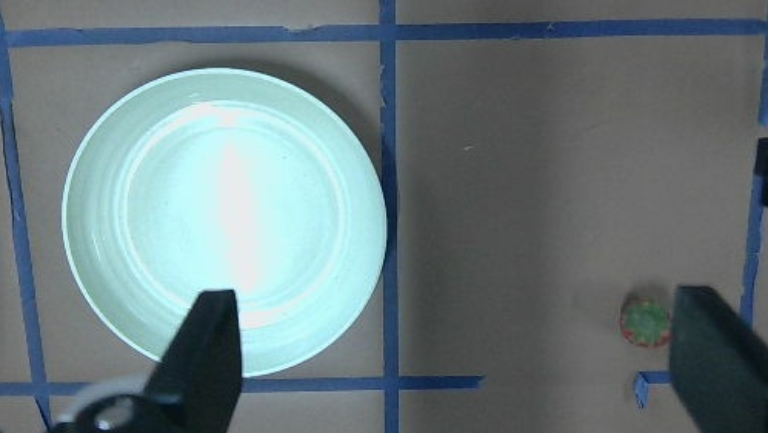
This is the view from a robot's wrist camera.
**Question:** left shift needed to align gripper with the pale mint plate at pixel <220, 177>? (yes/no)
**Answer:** Yes

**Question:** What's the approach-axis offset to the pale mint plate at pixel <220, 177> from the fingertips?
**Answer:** Roughly 286 millimetres

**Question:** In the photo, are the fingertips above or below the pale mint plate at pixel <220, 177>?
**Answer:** Below

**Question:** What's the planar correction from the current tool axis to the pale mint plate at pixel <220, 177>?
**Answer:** Left by 132 millimetres / down by 50 millimetres

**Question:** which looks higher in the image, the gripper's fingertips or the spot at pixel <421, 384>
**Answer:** The gripper's fingertips

